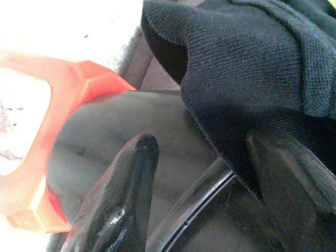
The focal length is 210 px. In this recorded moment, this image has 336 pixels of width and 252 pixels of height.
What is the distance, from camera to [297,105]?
9.4 centimetres

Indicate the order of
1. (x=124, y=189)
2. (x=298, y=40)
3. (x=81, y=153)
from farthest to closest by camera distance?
1. (x=81, y=153)
2. (x=298, y=40)
3. (x=124, y=189)

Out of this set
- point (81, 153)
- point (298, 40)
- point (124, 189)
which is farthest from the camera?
point (81, 153)

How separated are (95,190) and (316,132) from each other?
0.098 metres

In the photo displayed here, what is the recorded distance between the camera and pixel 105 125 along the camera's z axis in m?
0.219

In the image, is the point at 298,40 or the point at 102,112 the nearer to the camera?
the point at 298,40

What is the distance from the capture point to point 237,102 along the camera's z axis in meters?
0.096

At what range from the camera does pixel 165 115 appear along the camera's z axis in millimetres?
172

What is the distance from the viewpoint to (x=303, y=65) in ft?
0.284

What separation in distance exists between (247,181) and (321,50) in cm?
6.1

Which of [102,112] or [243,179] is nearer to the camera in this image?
[243,179]

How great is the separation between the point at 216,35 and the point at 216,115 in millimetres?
34

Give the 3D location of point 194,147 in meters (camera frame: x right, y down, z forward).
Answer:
(0.017, 0.015, 0.134)

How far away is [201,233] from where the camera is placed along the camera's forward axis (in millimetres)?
106

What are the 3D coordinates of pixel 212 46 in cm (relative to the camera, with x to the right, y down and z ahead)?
(1.8, -3.3, 8.9)

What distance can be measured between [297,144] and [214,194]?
1.81 inches

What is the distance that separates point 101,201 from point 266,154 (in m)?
0.060

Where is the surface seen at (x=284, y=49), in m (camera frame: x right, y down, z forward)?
(0.048, -0.031, 0.088)

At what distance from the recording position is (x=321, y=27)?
109mm

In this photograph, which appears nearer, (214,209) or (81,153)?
(214,209)

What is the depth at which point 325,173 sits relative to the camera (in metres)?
0.063

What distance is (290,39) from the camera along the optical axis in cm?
8.9

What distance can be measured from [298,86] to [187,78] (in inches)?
1.87
